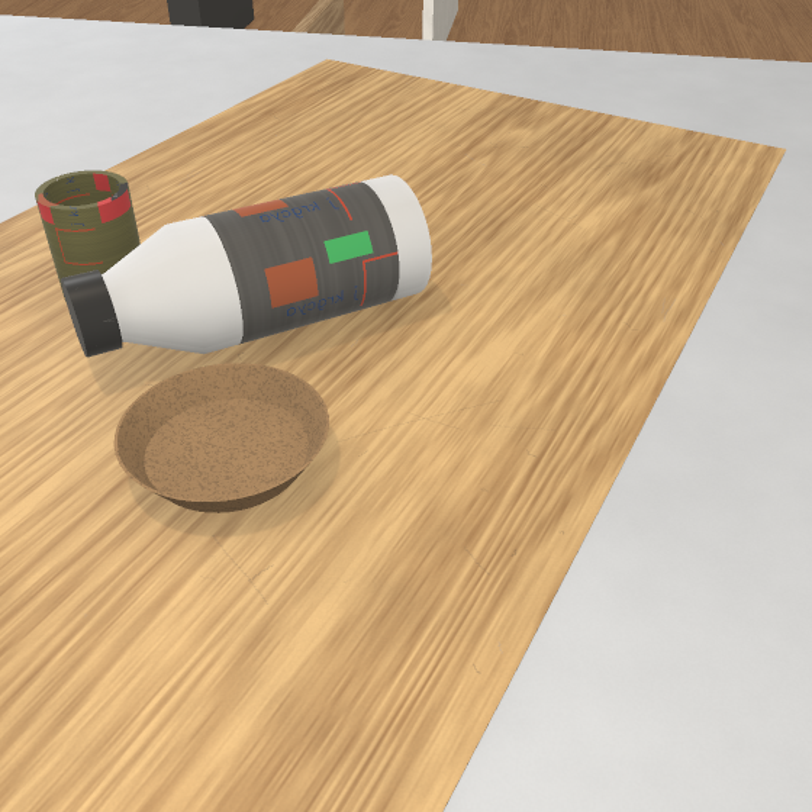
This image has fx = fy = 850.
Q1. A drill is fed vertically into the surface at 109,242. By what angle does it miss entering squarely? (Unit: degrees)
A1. 90

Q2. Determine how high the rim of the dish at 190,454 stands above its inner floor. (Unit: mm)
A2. 11

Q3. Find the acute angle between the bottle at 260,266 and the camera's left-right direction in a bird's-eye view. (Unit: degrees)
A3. 29

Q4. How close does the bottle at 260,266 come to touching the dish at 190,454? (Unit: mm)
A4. 12

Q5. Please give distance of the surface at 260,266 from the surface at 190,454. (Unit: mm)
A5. 75

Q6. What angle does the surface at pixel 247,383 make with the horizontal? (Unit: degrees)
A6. 58

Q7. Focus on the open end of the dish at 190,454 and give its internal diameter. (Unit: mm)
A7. 68

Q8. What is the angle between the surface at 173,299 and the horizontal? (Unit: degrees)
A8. 67

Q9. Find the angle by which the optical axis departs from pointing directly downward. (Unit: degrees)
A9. 51

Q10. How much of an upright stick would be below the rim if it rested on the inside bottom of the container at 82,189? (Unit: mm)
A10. 39

